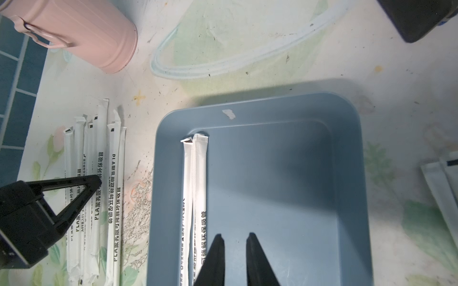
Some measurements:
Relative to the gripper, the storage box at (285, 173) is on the right.
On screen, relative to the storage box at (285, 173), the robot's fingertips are lower.
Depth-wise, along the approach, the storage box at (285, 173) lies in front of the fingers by 3.0in.
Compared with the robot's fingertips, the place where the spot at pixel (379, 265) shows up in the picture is lower.
